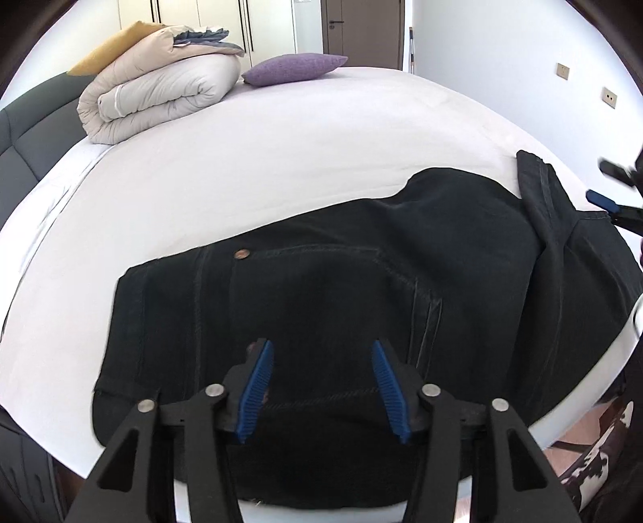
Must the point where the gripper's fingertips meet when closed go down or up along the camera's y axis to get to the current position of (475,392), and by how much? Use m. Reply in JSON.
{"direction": "down", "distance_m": 0.036}

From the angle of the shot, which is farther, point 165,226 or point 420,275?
point 165,226

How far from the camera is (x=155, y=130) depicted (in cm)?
58.7

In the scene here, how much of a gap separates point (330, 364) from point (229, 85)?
1.04 meters

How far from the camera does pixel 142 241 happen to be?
0.798 ft

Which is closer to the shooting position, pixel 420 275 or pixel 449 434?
pixel 449 434

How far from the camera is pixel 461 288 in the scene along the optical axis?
15.8cm

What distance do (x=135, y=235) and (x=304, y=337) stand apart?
0.890ft

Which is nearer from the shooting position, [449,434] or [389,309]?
[449,434]

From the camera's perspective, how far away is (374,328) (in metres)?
0.15

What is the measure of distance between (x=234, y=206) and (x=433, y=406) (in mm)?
265

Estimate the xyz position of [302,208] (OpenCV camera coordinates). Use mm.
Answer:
(-20, -72, 246)

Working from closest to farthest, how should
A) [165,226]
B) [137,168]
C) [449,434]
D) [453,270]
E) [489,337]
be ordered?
[449,434] < [489,337] < [453,270] < [165,226] < [137,168]

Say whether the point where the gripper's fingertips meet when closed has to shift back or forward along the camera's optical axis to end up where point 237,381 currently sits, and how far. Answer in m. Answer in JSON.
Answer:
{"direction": "back", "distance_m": 0.050}

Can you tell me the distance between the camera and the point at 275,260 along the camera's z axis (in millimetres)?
183

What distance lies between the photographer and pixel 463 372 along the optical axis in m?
0.13

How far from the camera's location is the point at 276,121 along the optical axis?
431 millimetres

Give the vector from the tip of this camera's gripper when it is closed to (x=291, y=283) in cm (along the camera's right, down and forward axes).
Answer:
(-2.1, -3.1, 4.1)

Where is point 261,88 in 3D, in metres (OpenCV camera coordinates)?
(-0.232, -0.732, 0.727)

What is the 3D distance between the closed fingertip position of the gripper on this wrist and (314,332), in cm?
2.4

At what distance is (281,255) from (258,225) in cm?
7.1

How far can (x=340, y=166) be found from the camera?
29.4 centimetres

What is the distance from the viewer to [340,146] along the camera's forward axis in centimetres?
33.6

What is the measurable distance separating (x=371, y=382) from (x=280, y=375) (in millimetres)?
54

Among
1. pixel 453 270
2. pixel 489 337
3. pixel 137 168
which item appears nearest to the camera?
pixel 489 337

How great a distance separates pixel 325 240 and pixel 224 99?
2.829 ft

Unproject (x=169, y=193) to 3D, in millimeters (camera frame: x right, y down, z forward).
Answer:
(-228, -127, 303)
